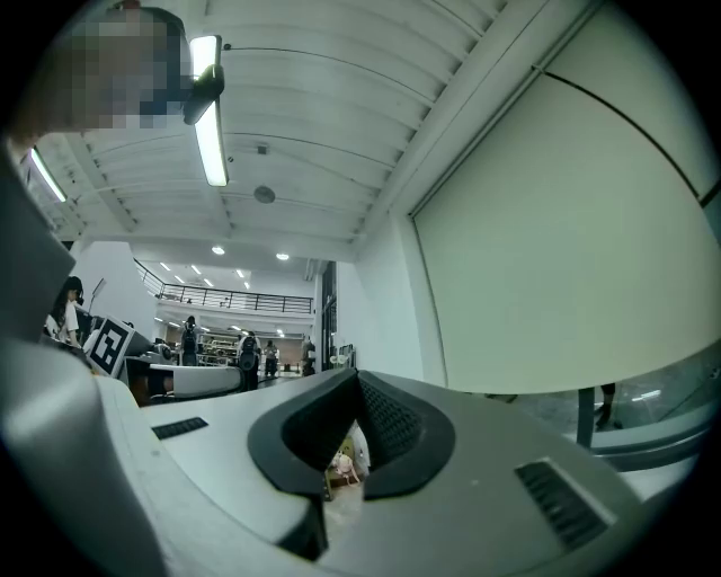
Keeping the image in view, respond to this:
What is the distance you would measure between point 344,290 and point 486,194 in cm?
248.6

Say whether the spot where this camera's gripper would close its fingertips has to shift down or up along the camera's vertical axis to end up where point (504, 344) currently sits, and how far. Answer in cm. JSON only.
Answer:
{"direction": "down", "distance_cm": 24.7}

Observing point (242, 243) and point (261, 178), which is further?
point (242, 243)

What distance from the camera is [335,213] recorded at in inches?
75.69

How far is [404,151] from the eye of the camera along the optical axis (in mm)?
1217

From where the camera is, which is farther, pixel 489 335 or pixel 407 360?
pixel 407 360

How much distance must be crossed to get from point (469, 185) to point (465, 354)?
115.1 cm

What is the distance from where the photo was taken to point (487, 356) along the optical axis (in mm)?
804

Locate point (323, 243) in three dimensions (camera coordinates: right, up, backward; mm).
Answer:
(-465, 629, -2350)

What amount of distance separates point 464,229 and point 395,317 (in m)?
0.868

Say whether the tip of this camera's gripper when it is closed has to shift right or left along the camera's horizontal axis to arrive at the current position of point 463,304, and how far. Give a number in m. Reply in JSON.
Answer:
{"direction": "right", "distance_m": 0.714}

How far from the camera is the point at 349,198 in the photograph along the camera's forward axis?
5.664ft

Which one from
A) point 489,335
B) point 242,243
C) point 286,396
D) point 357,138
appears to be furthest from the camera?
point 242,243

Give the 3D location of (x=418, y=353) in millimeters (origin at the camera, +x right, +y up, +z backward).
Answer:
(432, -454, -1107)

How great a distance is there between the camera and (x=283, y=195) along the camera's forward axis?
62.95 inches

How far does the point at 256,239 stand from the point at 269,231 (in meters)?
0.209

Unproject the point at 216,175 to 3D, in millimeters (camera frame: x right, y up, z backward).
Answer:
(-1078, 873, -945)

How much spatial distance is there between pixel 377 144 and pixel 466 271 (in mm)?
1237

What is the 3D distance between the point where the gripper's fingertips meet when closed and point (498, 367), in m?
1.071

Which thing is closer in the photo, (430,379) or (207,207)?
(430,379)

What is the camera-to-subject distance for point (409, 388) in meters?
0.079

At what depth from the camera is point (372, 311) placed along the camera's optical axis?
1.876 meters

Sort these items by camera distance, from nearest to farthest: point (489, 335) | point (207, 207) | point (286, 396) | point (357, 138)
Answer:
point (286, 396) < point (489, 335) < point (357, 138) < point (207, 207)

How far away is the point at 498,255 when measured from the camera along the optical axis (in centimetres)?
79.1

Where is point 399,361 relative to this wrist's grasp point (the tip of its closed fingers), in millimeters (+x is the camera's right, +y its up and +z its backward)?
(356, -544, -1200)

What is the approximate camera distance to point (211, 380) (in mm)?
119

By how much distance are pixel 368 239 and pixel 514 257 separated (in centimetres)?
162.6
